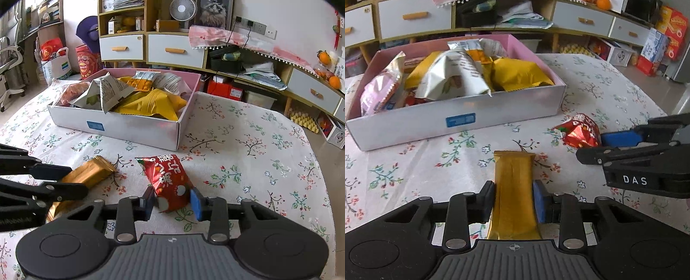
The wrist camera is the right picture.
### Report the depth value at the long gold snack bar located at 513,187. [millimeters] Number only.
151

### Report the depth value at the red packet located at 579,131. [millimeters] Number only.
202

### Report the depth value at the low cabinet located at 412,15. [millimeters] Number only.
694

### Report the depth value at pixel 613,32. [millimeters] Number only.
1128

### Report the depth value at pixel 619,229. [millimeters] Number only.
64

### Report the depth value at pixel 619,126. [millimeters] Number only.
269

